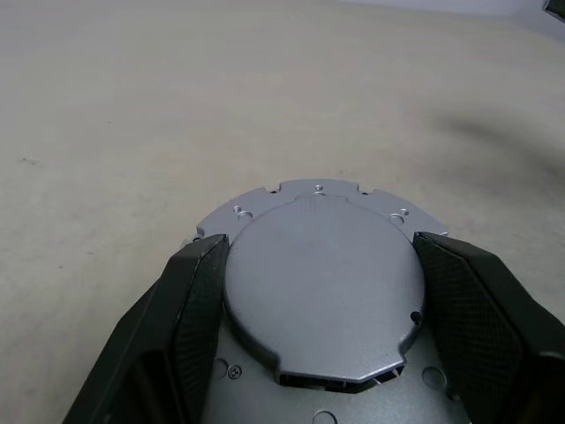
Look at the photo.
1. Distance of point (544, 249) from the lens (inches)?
approx. 5.8 inches
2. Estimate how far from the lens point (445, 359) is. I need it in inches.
approx. 3.4 inches
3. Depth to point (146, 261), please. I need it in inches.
approx. 4.6 inches
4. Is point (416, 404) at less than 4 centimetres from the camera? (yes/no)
no
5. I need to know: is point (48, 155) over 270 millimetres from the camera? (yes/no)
no
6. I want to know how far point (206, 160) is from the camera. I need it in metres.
approx. 0.171 metres
